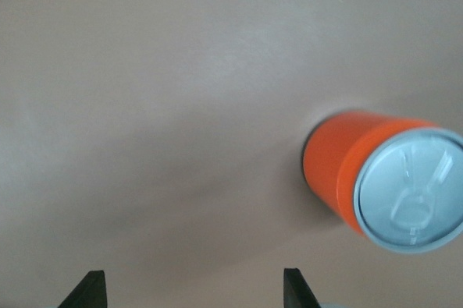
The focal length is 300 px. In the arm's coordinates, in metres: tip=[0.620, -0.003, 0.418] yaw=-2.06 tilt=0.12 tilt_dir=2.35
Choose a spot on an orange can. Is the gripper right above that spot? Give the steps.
Orange can: at (389, 185)
Where the gripper would land: (214, 145)
Offset right in the picture ~ 0.225 m
Offset up in the picture ~ -0.021 m
Picture right, in the arm's axes = (cos(yaw), sin(yaw)) = (cos(-2.06), sin(-2.06)) = (-0.470, -0.883)
Picture up, in the arm's axes = (-sin(yaw), cos(yaw)) = (0.883, -0.470)
Move = offset right * picture right + offset up * picture up = 0.225 * (-0.470, -0.883) + (-0.021) * (0.883, -0.470) = (-0.124, -0.189) m
Goal = tip + move = (0.620, -0.003) + (-0.124, -0.189) = (0.496, -0.192) m
Length of the move = sqrt((-0.124)**2 + (-0.189)**2) = 0.226 m
Lined up (within 0.02 m)? 0.226 >= 0.02, so no
